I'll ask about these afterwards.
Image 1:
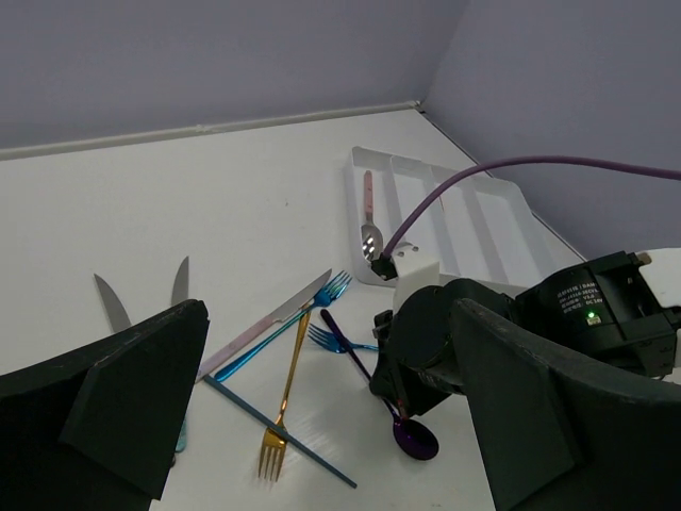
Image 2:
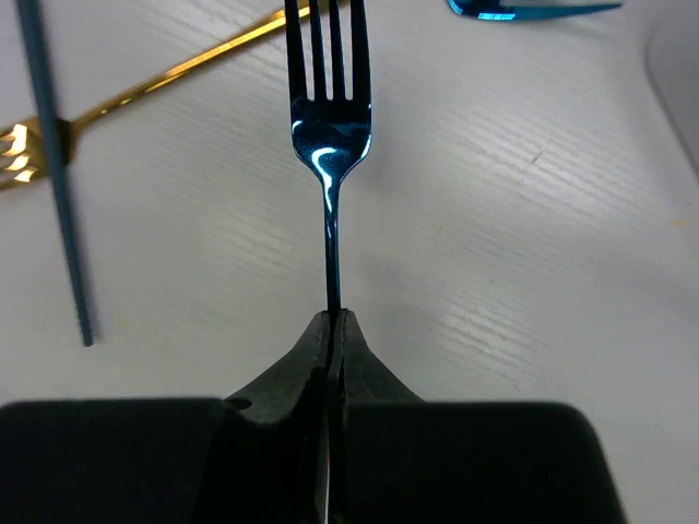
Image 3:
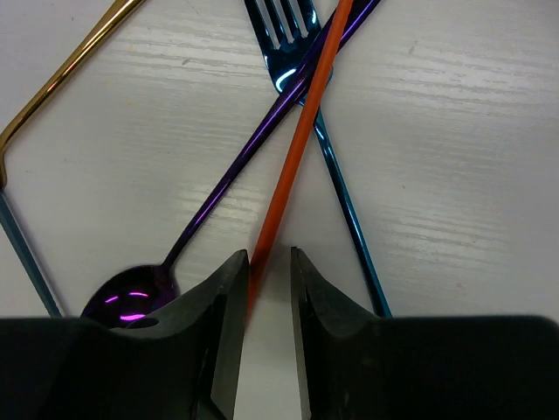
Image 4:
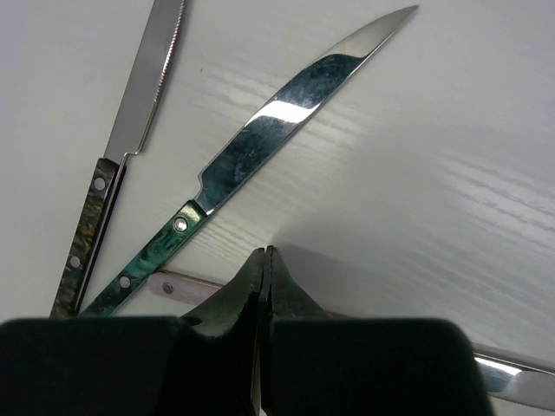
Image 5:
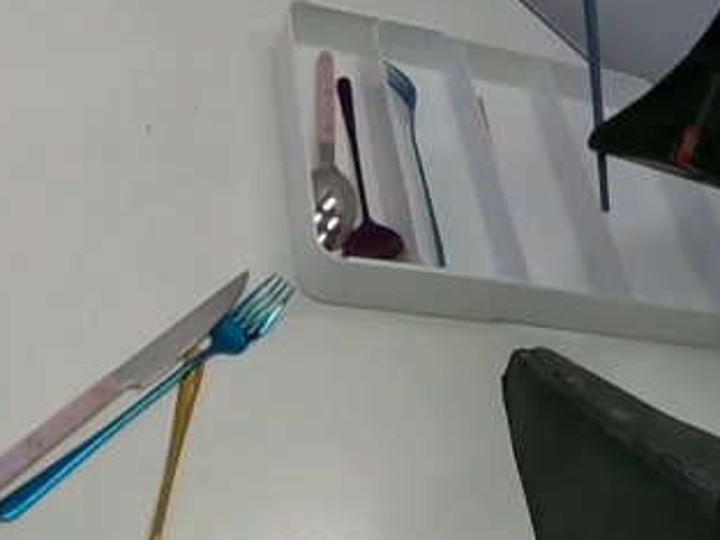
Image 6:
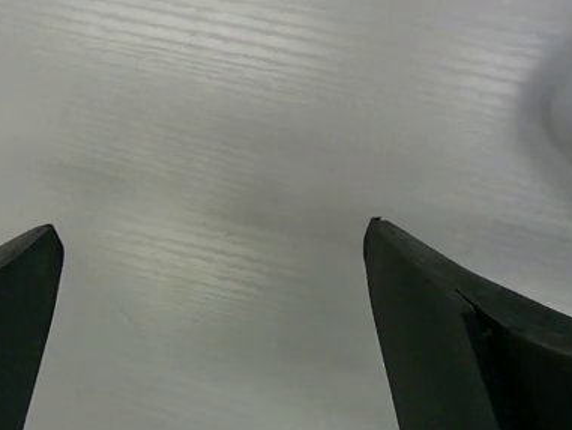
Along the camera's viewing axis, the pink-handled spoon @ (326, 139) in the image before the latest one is 65 cm out.
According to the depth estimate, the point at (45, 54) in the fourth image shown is 17 cm from the camera.
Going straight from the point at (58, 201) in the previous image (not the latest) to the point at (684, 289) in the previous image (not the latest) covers 46 cm.
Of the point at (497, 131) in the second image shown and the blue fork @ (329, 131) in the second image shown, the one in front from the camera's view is the blue fork @ (329, 131) in the second image shown.
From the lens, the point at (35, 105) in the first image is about 55 cm away.
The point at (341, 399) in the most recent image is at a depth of 23 cm.
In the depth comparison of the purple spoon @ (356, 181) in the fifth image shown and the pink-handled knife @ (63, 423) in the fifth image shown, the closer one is the pink-handled knife.
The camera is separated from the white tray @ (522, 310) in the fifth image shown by 61 cm.
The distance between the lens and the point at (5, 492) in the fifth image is 42 cm.
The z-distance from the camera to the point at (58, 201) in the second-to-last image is 54 cm.
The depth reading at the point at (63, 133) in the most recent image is 23 cm.
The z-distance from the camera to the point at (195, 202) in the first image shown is 58 cm.
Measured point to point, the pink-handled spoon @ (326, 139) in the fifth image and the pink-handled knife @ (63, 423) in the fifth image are 29 cm apart.
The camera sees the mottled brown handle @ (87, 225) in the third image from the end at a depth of 17 cm.
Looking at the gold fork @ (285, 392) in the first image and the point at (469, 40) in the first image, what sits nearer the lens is the gold fork @ (285, 392) in the first image.
